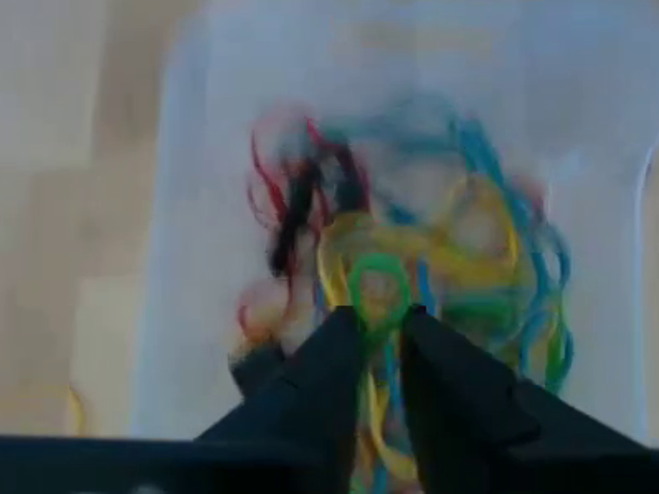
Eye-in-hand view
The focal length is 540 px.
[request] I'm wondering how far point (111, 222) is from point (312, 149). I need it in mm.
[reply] 93
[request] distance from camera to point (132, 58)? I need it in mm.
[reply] 240
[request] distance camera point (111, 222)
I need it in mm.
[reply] 228
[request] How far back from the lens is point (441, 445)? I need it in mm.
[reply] 79
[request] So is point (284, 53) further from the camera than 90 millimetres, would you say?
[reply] yep
